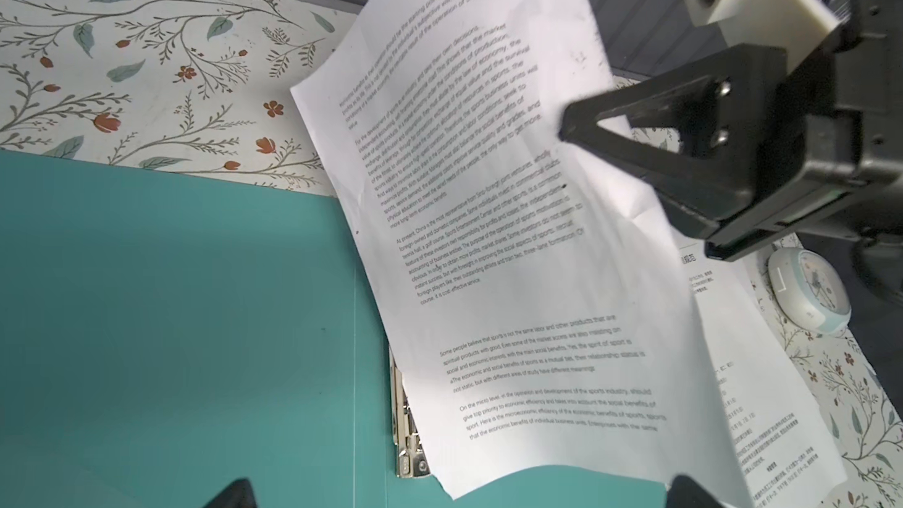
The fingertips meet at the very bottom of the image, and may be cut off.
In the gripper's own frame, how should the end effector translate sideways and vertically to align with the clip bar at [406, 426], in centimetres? 3.5 cm to the left, then 13.4 cm down
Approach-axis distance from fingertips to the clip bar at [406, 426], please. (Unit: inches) 5.9 in
